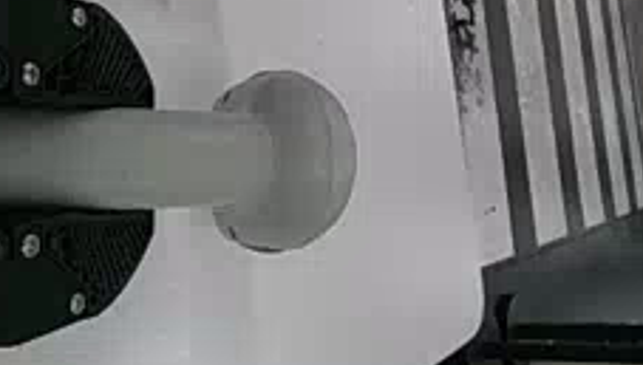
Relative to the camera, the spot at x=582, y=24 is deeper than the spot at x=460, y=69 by 6.0 ft.
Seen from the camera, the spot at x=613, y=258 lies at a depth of 14.0 ft.
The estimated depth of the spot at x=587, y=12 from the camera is 14.8 ft.
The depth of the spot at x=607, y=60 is 16.0 ft.
